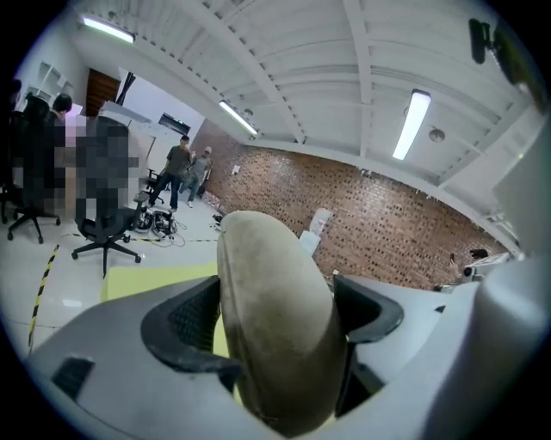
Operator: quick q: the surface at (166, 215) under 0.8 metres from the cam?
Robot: No.
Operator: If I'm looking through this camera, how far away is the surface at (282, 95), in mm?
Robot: About 1865 millimetres.
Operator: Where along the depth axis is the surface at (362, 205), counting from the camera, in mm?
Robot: About 2161 millimetres.
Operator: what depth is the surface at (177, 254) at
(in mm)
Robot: About 1351 millimetres.
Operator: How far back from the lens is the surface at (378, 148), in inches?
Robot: About 77.9 inches.
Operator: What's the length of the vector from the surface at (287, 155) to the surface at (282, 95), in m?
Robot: About 1.439 metres.
